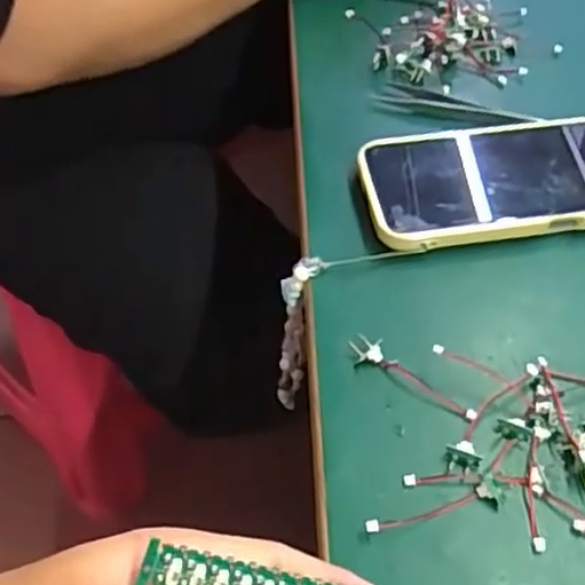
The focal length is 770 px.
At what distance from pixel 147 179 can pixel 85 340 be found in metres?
0.14

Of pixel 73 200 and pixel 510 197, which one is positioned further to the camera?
pixel 73 200

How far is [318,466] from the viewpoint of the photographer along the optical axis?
0.32 metres

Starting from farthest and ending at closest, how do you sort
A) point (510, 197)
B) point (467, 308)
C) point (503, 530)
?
point (510, 197), point (467, 308), point (503, 530)

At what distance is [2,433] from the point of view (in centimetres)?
118.1

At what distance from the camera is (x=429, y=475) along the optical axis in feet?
1.07

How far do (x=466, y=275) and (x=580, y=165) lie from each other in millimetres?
101

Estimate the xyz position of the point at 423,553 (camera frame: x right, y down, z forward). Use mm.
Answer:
(53, 106, 301)

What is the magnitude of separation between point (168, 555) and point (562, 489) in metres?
0.18

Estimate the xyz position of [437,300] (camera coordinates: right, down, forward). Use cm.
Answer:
(7.3, 0.5, 38.8)

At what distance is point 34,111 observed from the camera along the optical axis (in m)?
0.63

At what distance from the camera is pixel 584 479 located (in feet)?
1.07

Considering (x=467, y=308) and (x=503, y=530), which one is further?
(x=467, y=308)

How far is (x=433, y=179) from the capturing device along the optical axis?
1.394 feet

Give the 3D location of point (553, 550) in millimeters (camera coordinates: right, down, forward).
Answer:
(107, 106, 304)

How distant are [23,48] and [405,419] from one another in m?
0.33

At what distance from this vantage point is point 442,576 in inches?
11.61

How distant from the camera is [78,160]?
63.9 cm

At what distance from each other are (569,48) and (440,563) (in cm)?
59.1

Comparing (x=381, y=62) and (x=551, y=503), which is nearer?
(x=551, y=503)

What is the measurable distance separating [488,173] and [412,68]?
4.39 inches

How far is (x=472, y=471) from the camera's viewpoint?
1.066 ft

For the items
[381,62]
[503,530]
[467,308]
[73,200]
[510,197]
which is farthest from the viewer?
[73,200]
